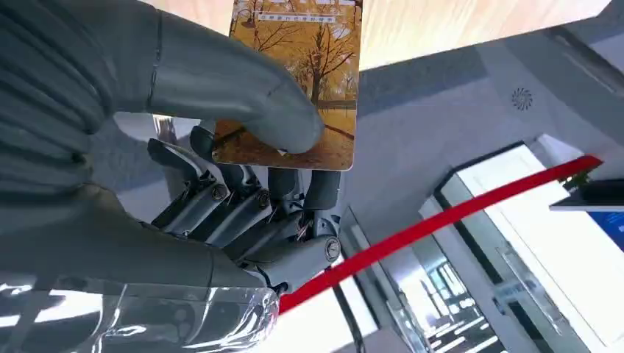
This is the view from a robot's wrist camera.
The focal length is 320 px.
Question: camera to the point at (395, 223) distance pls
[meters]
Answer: approx. 4.087 m

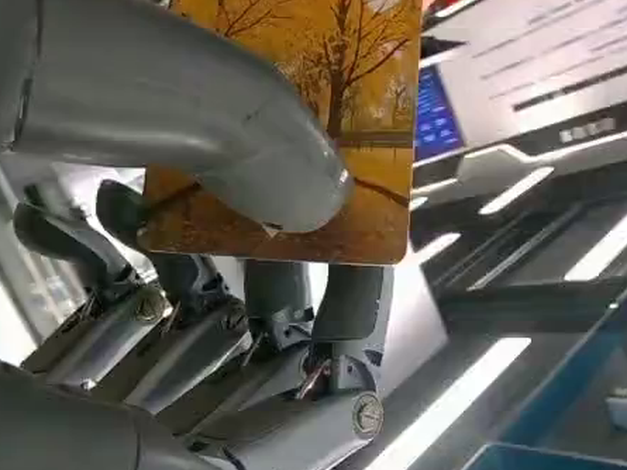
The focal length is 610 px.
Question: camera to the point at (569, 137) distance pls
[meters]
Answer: approx. 7.497 m

